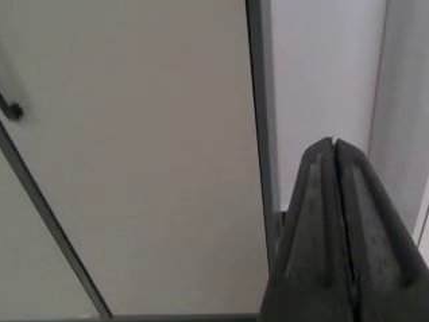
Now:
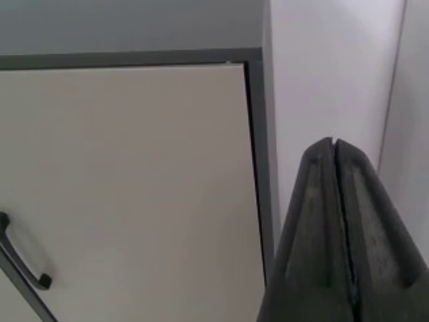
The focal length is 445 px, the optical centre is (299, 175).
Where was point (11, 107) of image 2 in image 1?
out of view
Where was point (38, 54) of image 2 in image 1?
out of view
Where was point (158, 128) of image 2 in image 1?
out of view
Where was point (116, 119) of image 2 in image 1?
out of view
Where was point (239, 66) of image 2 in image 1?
out of view
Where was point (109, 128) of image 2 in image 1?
out of view
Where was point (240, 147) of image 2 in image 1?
out of view
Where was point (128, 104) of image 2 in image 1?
out of view
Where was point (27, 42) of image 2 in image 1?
out of view
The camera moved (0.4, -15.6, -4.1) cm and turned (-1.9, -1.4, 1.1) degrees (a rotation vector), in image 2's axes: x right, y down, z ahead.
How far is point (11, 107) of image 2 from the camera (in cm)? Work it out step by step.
Same point in image 1: out of view, so can't triangulate
Estimated depth ≈ 25.8 cm
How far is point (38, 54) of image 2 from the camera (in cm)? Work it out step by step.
Same point in image 1: out of view, so can't triangulate
Estimated depth ≈ 24.4 cm
